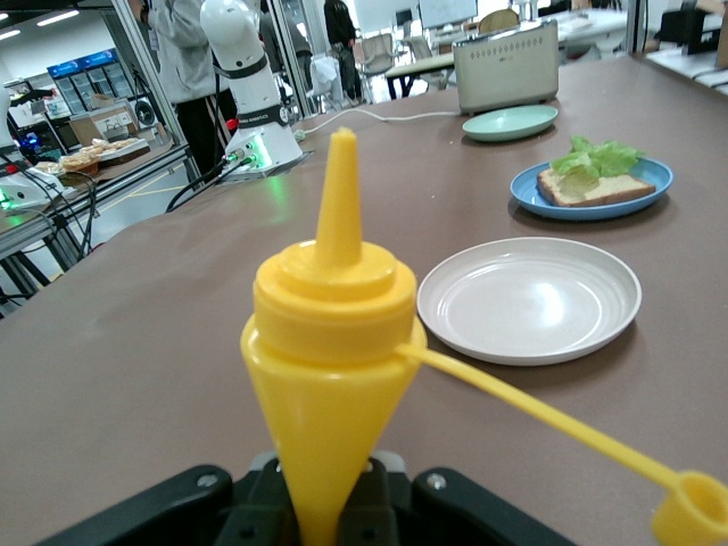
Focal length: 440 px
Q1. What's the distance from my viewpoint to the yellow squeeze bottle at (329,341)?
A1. around 3.5 in

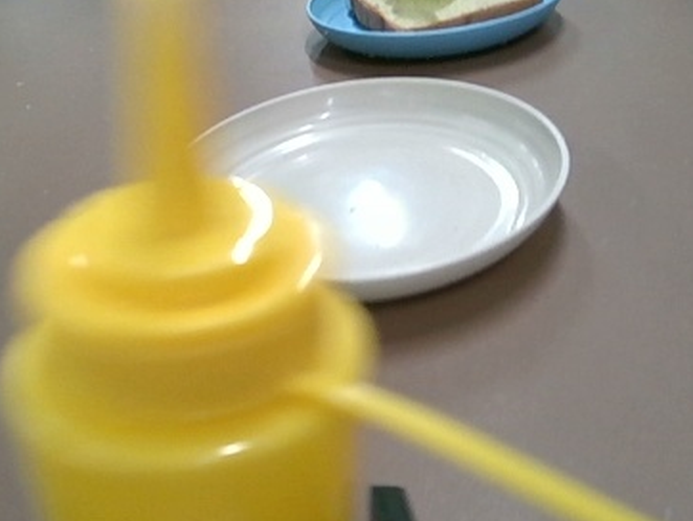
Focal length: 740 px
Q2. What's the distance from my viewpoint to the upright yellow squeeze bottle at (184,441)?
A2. around 4.1 in

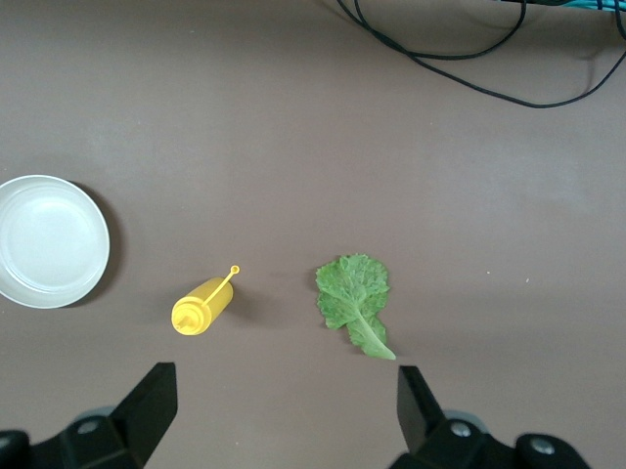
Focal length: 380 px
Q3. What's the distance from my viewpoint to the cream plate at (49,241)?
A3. around 22.5 in

